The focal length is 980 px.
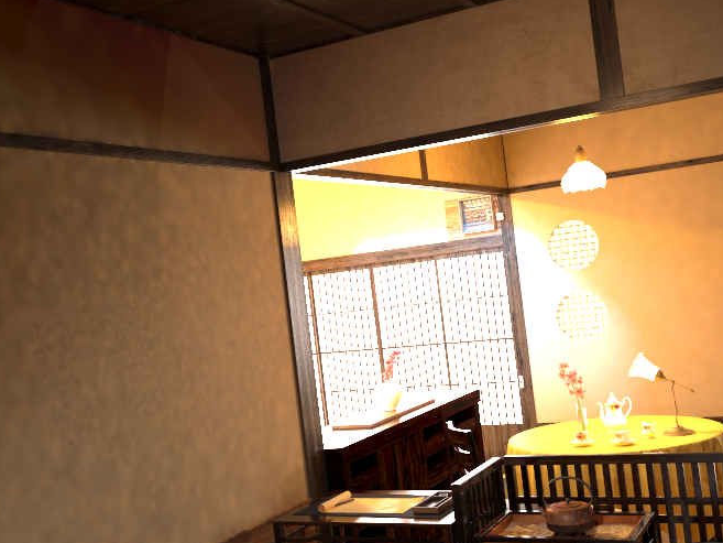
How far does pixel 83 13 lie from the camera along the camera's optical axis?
3843mm

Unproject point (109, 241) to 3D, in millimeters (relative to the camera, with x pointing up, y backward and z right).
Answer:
(118, -3828, -1002)

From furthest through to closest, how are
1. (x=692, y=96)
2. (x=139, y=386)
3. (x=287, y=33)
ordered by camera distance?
(x=287, y=33) → (x=692, y=96) → (x=139, y=386)

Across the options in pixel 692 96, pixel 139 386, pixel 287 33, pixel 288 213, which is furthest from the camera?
pixel 288 213

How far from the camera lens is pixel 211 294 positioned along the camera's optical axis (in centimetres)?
442

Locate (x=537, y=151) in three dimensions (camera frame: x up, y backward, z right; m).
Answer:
(1.02, -8.46, 1.50)

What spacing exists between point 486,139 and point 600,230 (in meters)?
1.21

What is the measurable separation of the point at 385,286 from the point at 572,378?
5.15 metres

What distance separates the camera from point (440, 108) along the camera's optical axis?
15.4 ft

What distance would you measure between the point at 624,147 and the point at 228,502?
5.11 meters

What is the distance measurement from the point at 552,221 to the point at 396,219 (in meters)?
1.45

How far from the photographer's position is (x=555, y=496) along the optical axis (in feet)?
14.7

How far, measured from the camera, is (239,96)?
15.8ft

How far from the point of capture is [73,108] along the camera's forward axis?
3.73 m

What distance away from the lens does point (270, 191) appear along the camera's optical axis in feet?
16.4

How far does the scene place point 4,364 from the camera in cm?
327

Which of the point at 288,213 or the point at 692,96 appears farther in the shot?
the point at 288,213

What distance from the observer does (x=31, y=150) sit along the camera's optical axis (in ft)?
11.5

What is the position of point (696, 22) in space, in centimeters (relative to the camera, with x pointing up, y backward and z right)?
(104, -418, 140)

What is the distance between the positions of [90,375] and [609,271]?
5537mm

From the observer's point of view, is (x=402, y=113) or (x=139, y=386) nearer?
(x=139, y=386)

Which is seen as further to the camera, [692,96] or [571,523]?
[692,96]

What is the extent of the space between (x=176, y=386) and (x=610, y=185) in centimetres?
512
